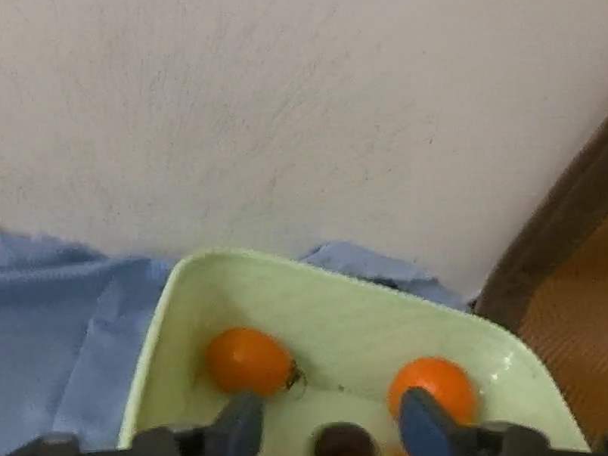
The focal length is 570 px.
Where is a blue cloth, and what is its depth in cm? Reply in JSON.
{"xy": [8, 349], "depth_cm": 19.3}
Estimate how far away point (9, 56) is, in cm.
17.6
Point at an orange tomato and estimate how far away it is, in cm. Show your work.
Position in the image: (445, 380)
Opposite edges: (390, 386), (475, 392)
Size in pixels = sqrt((475 - 390)^2 + (392 - 386)^2) = 85 px
True size: about 3.8 cm
Distance from the camera = focal length * true size / size in pixels = 570 * 3.8 / 85 = 25.5 cm
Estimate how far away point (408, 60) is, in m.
0.222
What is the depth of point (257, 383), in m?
0.216
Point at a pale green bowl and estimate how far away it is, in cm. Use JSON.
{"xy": [348, 332], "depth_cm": 25.2}
